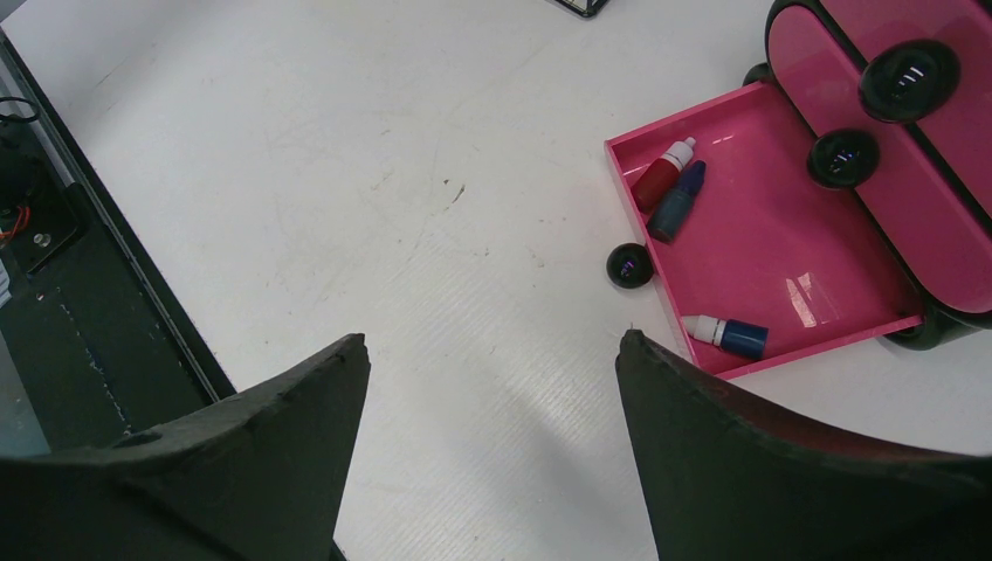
Prompt: Would a gripper nudging the round black knob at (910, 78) straight to the image's closest side edge push it right or left?
1: right
2: left
Response: 1

Prompt: Which edge of the image, right or left, is the gripper closer to than the round black knob is?
1: right
2: left
Response: 2

